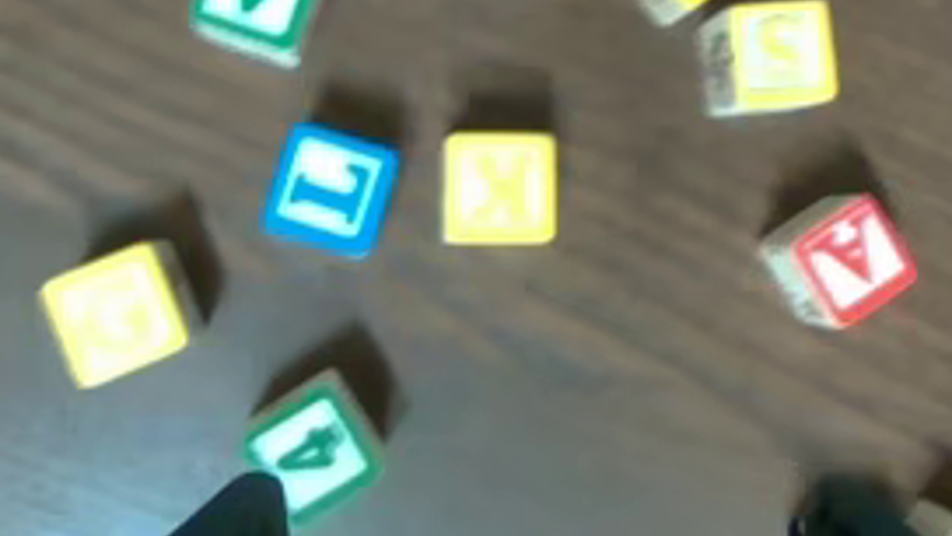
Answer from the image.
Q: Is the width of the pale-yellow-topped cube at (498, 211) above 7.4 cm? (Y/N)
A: N
